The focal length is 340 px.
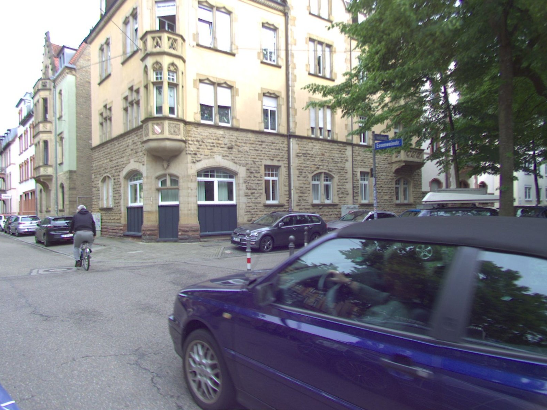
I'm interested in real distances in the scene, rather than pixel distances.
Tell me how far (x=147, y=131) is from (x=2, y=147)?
53591mm

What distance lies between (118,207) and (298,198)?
9673 millimetres

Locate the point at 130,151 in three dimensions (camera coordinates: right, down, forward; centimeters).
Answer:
(-710, -257, 1651)

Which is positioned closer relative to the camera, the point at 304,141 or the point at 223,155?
the point at 223,155

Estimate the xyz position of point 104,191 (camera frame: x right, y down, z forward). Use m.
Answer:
(-10.08, -0.80, 19.75)

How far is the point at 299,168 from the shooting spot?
19.1 m

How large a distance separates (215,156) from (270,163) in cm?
326

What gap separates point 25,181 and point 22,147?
508 centimetres

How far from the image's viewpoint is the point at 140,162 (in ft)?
51.5

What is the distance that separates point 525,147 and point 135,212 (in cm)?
1648

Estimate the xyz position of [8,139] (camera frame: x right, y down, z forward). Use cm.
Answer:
(-3927, -938, 4808)

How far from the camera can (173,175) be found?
1531 cm

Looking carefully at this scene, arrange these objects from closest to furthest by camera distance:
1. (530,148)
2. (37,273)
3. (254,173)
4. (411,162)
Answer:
(37,273) < (530,148) < (254,173) < (411,162)

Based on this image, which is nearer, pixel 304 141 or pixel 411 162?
pixel 304 141

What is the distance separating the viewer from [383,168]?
932 inches

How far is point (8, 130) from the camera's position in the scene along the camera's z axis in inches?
1814

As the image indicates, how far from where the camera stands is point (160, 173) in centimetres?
1530

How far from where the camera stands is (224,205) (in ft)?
53.8

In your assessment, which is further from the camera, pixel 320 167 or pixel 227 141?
pixel 320 167

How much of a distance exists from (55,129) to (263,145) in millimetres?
20266

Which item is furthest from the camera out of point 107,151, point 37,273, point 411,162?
point 411,162

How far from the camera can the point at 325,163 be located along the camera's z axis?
20.3 metres

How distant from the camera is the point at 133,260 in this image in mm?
11180
